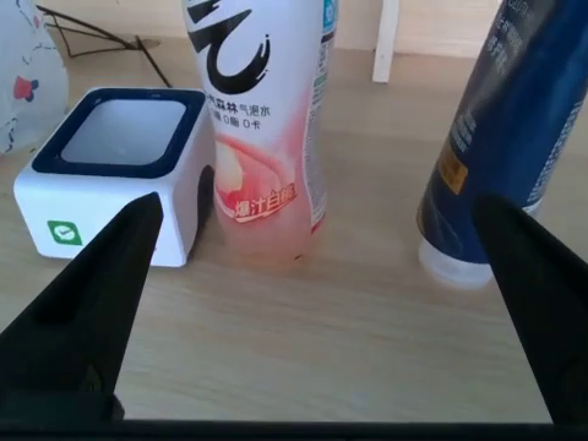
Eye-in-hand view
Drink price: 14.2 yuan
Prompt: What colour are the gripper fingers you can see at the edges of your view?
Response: The gripper fingers are black.

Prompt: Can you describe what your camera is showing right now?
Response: I see a drink bottle standing between a boxy device with a green logo and a dark container, all on a light tabletop with my gripper fingers in the foreground.

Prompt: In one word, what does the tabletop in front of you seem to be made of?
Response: Wood

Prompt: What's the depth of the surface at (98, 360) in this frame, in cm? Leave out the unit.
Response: 8.1

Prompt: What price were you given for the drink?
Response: 14.2 yuan

